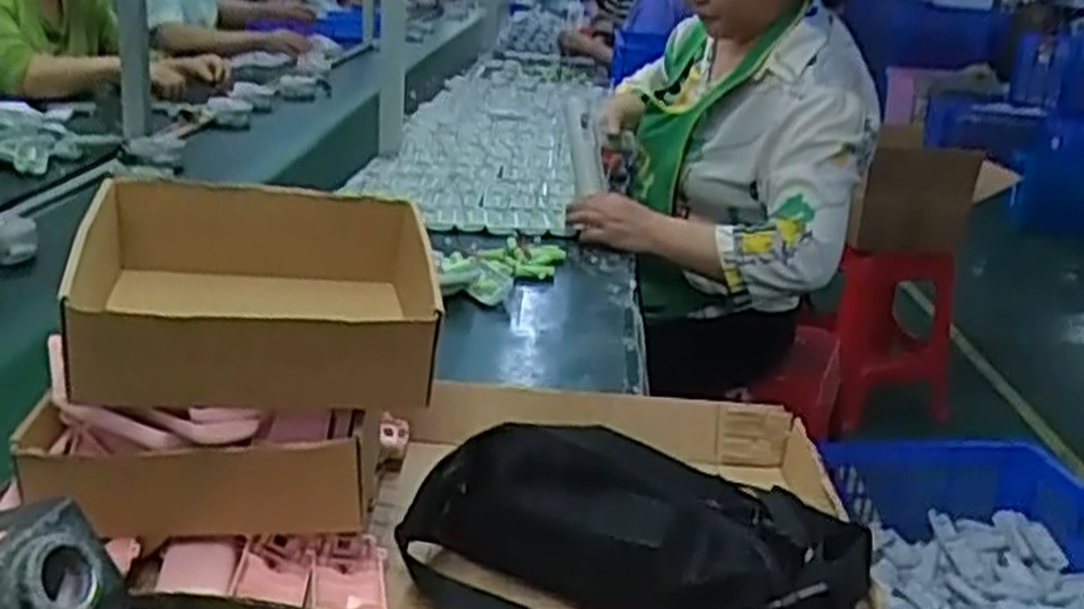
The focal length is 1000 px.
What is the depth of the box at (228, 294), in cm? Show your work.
Endpoints: (58, 296), (442, 301)
Real size: about 25.0 cm
Size in pixels = sqrt((442 - 58)^2 + (301 - 296)^2) = 384 px
Depth = focal length * real size / size in pixels = 1000 * 25.0 / 384 = 65.1 cm
